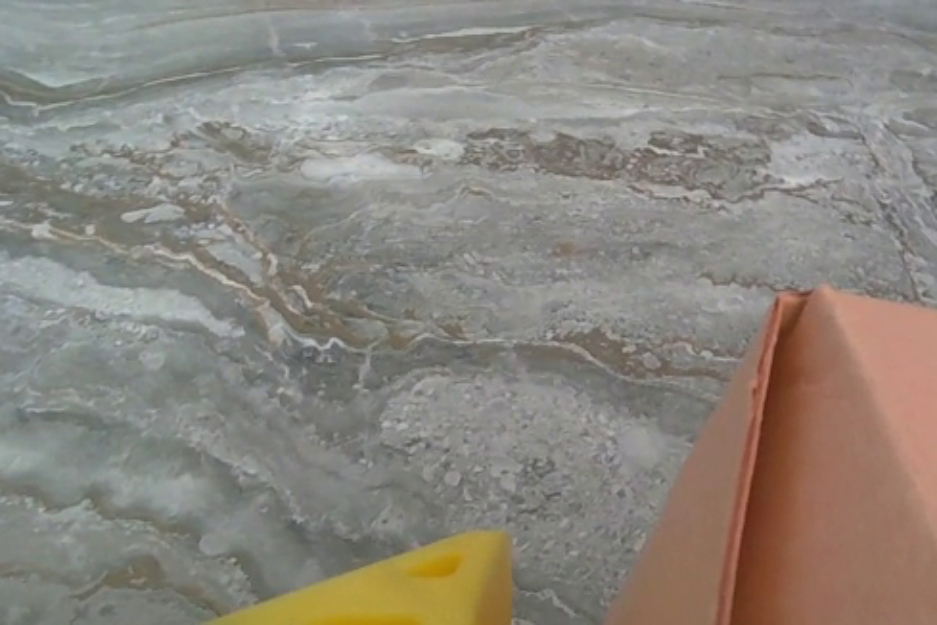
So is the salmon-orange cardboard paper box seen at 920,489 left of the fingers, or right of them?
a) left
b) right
b) right
